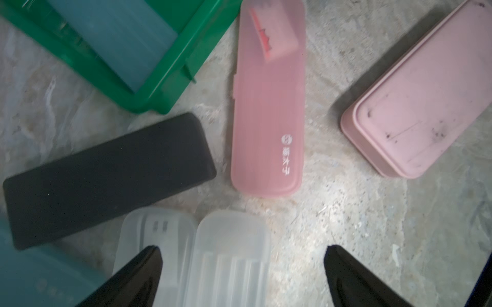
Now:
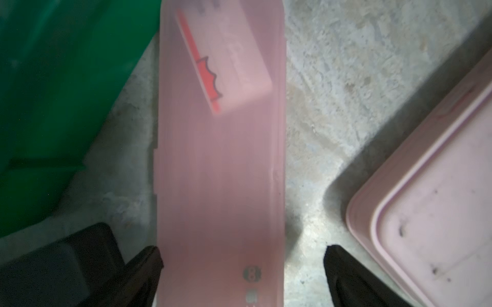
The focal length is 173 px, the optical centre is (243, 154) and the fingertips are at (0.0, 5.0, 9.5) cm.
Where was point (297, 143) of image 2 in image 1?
[311, 82]
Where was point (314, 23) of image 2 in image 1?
[321, 18]
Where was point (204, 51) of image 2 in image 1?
[263, 25]
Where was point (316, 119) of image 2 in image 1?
[322, 69]
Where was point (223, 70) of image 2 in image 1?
[273, 35]
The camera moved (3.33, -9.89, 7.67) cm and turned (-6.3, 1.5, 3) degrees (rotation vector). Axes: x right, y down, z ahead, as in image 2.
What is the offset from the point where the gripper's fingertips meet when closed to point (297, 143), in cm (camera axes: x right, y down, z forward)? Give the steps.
In image 1: (311, 82)
Lens distortion: small
Corrected for the turn = (311, 82) rotated by (6.3, -1.5, -3) degrees = (305, 56)
Shift in y = 56 - 143 = -87 px
Pixels from centre = 56 - 154 = -98 px
Depth = (focal length * move down - pixels from centre * move ahead) / shift = (173 * (-9.89) - (-98) * 7.67) / (-87) = (-1710.97 - (-751.66)) / (-87) = -959.31 / (-87) = 11.0 cm
Right of the camera = (x - centre x) * depth / focal length = (297 - 243) * 11.0 / 173 = 3.4 cm
Down from the camera = (y - centre y) * depth / focal length = (143 - 154) * 11.0 / 173 = -0.7 cm
Offset = (right, down, depth) - fingertips = (3.4, -0.7, 11.0) - (0.0, 5.0, 9.5) = (3.4, -5.7, 1.5) cm
Between the fingers? no
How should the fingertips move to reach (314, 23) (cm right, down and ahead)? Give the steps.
In image 1: (321, 18)
Lens distortion: small, but non-square pixels can throw off triangulation
Depth: about 11.8 cm
Right of the camera: about 4.8 cm
Down from the camera: about -8.4 cm
Offset = (right, down, depth) - fingertips = (4.8, -8.4, 11.8) - (0.0, 5.0, 9.5) = (4.8, -13.4, 2.3) cm
Between the fingers? no
